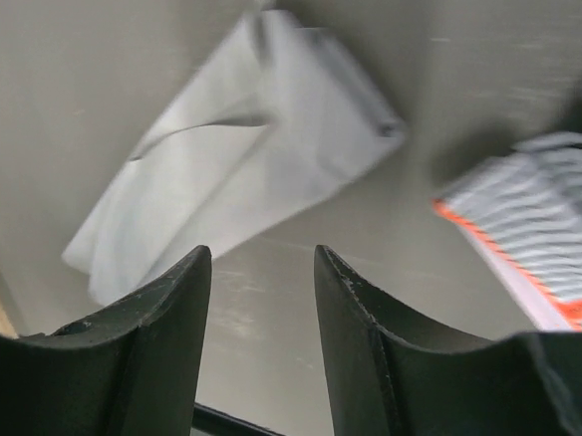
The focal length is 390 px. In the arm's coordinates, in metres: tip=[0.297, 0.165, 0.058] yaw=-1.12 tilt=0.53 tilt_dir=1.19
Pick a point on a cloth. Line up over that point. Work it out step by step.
Cloth: at (279, 121)
Going straight down, the gripper lands at: (298, 201)
Offset right in the picture: about -0.010 m
Offset up in the picture: about 0.038 m
Picture right, in the arm's axes = (cos(yaw), sin(yaw)) = (cos(-1.12), sin(-1.12)) = (0.436, -0.900)
Picture up, in the arm's axes = (-sin(yaw), cos(yaw)) = (0.900, 0.436)
Move = offset right * picture right + offset up * picture up = -0.010 * (0.436, -0.900) + 0.038 * (0.900, 0.436) = (0.030, 0.026) m
Goal = tip + move = (0.297, 0.165) + (0.030, 0.026) = (0.327, 0.191) m
Length of the move = sqrt(0.030^2 + 0.026^2) = 0.040 m
Lined up to begin with (within 0.02 m)? 0.040 >= 0.02, so no
